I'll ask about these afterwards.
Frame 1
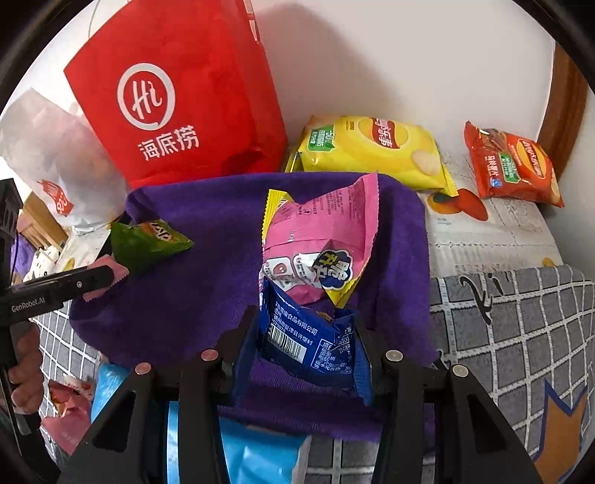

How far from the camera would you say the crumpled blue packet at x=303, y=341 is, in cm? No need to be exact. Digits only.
10
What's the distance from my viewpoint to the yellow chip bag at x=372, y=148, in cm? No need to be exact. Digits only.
22
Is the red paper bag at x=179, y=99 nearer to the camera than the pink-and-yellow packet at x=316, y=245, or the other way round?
pink-and-yellow packet
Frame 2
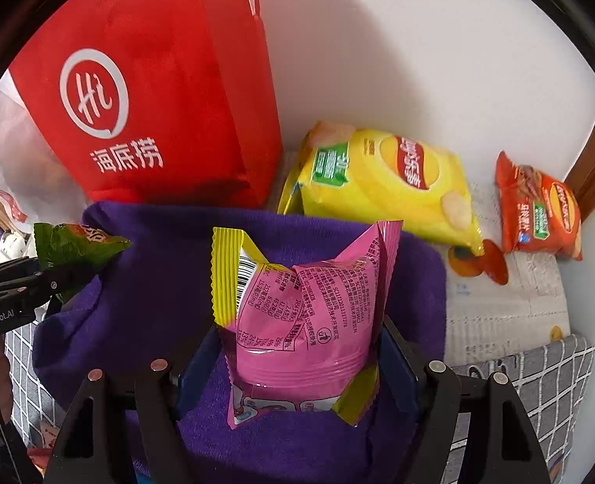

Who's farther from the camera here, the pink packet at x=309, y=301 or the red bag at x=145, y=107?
red bag
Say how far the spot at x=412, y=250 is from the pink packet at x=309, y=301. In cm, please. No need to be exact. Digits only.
11
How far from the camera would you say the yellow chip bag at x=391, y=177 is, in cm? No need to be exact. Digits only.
19
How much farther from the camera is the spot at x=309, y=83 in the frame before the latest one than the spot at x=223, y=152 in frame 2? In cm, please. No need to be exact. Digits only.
10
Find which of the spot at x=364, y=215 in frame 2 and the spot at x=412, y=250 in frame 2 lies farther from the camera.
spot at x=364, y=215 in frame 2
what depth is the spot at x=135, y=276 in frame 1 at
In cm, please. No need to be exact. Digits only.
22
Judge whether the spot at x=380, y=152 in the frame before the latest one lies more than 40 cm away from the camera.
No
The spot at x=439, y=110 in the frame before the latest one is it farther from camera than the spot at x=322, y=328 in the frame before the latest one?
Yes
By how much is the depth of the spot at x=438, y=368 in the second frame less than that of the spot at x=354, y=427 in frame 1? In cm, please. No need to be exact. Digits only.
3
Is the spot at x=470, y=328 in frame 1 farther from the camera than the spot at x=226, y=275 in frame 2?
Yes
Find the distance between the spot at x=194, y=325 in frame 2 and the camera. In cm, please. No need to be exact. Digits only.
17
